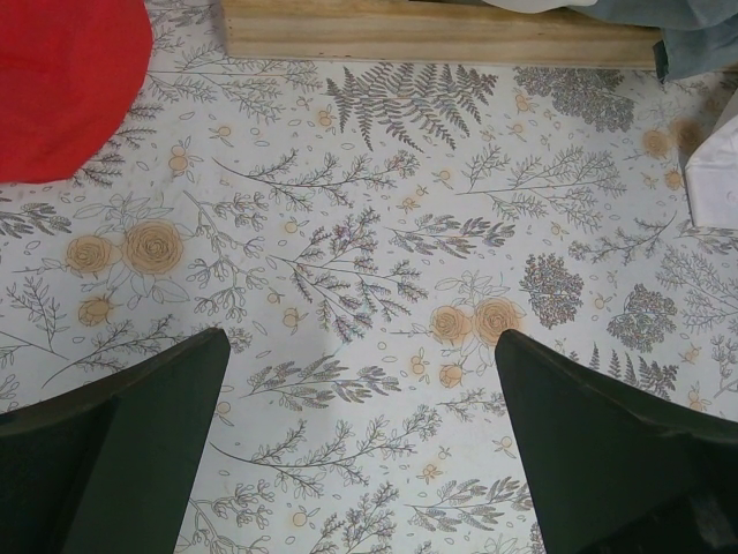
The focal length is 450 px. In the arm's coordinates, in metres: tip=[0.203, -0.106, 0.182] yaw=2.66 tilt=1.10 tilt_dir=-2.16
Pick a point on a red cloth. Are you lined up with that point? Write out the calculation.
Red cloth: pixel (73, 54)
Spot straight below the gripper: (313, 361)
Error right in the picture ~ -0.169 m
Error up in the picture ~ 0.198 m
Picture right, in the arm's axes = (cos(yaw), sin(yaw)) = (cos(2.66), sin(2.66)) = (-0.886, 0.463)
Picture up, in the arm's axes = (-sin(yaw), cos(yaw)) = (-0.463, -0.886)
Move = error right * picture right + error up * picture up = -0.169 * (-0.886, 0.463) + 0.198 * (-0.463, -0.886) = (0.058, -0.254) m
Target = tip + move = (0.203, -0.106) + (0.058, -0.254) = (0.261, -0.360) m
Length of the move = sqrt(0.058**2 + (-0.254)**2) = 0.261 m
Lined up (within 0.02 m)? 0.261 >= 0.02, so no
